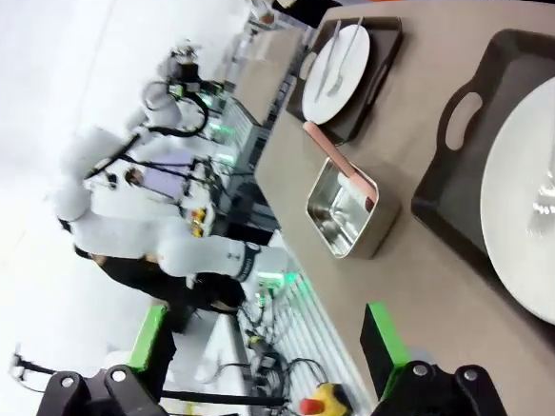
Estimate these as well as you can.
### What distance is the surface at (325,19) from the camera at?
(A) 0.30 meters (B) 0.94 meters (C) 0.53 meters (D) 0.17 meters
B

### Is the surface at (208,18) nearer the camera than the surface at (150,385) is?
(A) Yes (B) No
B

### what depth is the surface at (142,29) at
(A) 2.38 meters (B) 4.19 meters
B

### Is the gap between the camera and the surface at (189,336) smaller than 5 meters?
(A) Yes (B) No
A

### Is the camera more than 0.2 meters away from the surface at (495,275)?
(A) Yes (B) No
A

